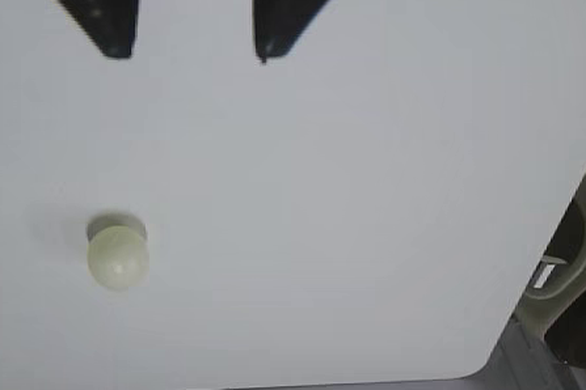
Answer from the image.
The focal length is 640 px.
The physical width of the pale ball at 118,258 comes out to 4 cm.
